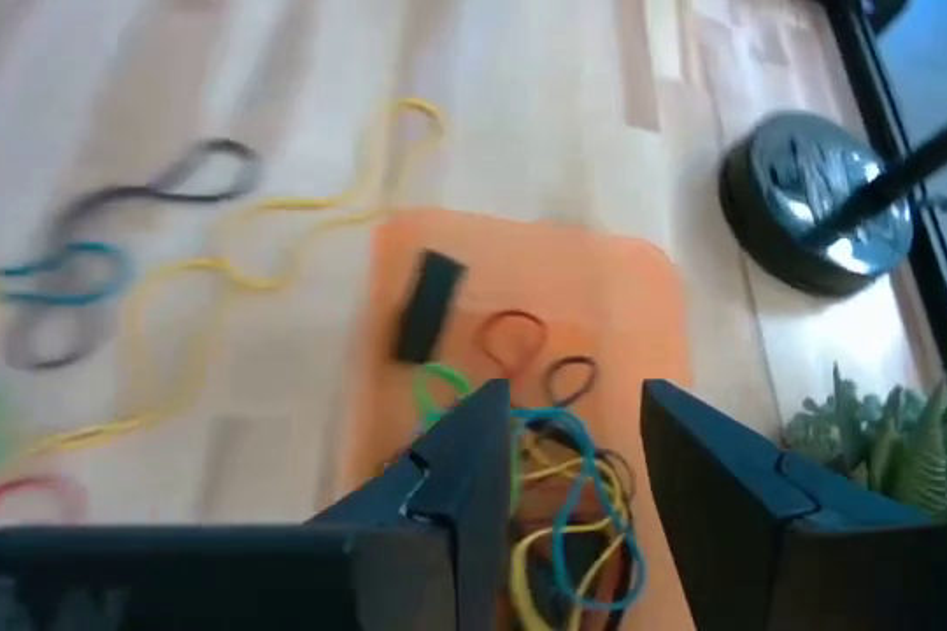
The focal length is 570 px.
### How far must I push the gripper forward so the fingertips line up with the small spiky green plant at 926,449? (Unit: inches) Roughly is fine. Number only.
3

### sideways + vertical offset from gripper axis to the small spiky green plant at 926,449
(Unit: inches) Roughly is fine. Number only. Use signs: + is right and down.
[5, 2]

